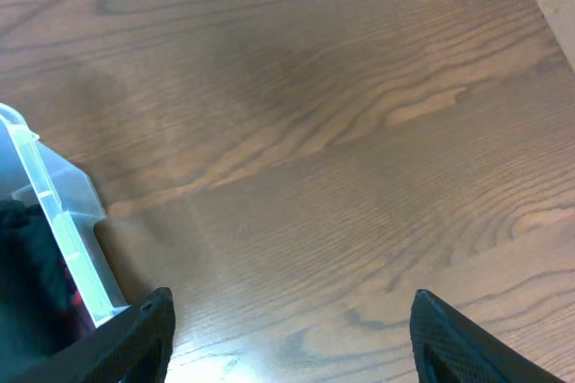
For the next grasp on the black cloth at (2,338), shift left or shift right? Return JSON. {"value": "left"}
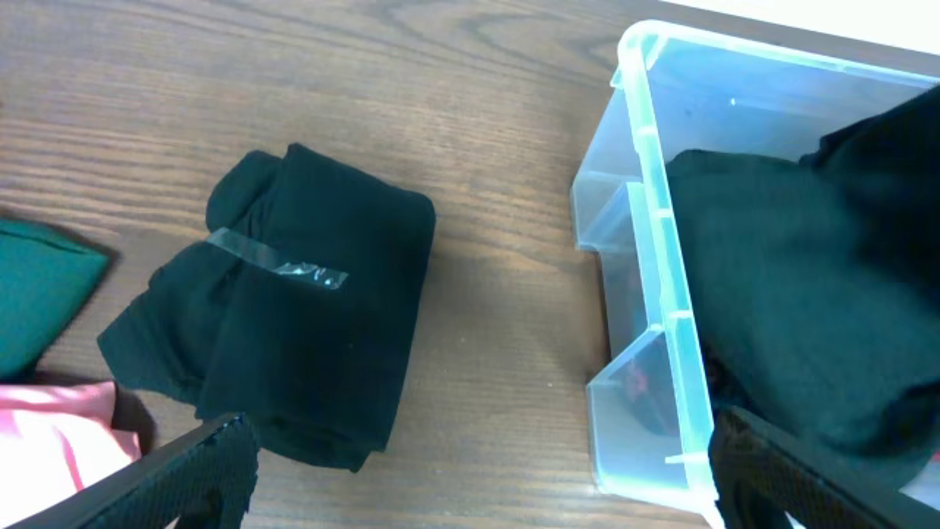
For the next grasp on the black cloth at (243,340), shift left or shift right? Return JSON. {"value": "left"}
